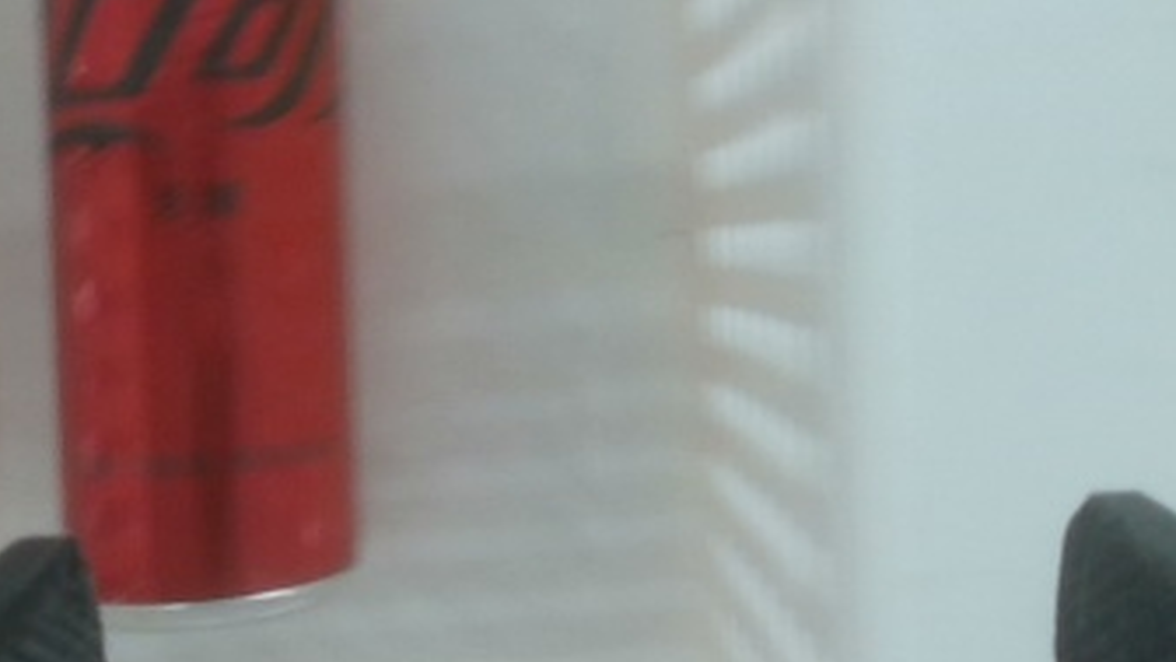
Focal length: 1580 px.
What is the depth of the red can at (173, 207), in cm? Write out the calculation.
Physical size ≈ 4.8 cm
Opposite edges: (54, 213), (341, 201)
Size in pixels = √((341 - 54)² + (213 - 201)²) = 287 px
Distance = focal length · physical size / size in pixels = 1580 · 4.8 / 287 = 26.4 cm
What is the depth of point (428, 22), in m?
0.307
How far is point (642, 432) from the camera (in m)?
0.320
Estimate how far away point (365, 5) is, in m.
0.307
